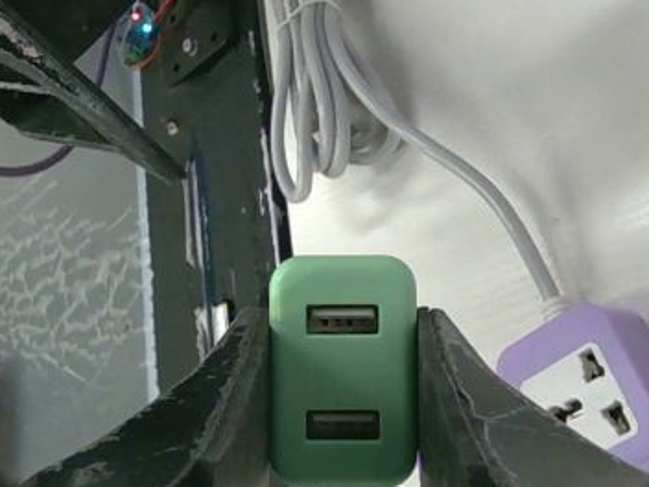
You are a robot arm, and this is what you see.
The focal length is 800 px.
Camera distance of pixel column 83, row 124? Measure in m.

Roughly 0.223 metres.

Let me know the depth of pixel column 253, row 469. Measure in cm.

Roughly 9.7 centimetres.

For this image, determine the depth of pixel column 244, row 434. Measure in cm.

Roughly 9.0 centimetres.

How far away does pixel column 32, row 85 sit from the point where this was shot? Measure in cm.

Roughly 20.9 centimetres.

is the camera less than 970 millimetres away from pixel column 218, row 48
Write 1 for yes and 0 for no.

1

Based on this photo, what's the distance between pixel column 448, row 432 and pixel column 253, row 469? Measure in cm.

Roughly 2.4 centimetres.

